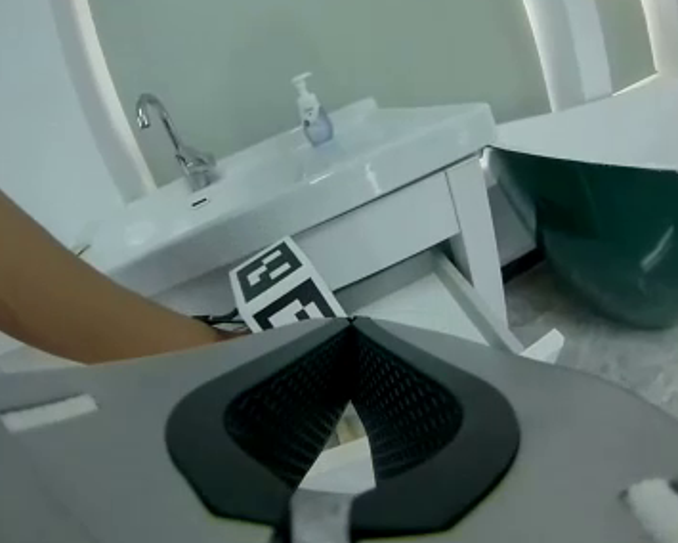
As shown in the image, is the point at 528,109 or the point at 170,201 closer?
the point at 170,201

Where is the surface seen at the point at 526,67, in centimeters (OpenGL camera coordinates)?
(75.0, 75.3, -80.8)

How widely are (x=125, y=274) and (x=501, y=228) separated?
1.04 meters

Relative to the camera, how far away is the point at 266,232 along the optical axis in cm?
31.0

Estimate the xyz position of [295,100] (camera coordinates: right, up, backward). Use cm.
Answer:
(-14.5, 52.1, -78.3)

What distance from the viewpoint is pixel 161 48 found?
63.5cm

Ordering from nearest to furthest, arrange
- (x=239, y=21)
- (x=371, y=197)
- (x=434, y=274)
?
(x=371, y=197), (x=434, y=274), (x=239, y=21)

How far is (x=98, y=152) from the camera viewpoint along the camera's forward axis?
2.093ft

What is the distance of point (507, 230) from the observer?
0.94 m

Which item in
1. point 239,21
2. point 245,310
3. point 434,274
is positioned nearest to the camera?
point 245,310

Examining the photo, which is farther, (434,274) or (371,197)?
(434,274)

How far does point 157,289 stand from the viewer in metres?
0.33

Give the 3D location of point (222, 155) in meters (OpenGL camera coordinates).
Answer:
(-0.381, 0.352, -0.840)

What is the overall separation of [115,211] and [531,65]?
1.58 meters

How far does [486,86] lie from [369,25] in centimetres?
49.6

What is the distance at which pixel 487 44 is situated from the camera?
75.0cm

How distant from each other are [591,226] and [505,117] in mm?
762

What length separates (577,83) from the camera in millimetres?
713

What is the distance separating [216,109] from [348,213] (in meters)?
0.73

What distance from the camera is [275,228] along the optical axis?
1.016 feet

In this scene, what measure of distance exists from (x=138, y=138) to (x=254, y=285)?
2.943 ft

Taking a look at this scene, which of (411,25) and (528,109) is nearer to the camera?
(411,25)

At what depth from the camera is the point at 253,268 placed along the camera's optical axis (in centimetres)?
25.4
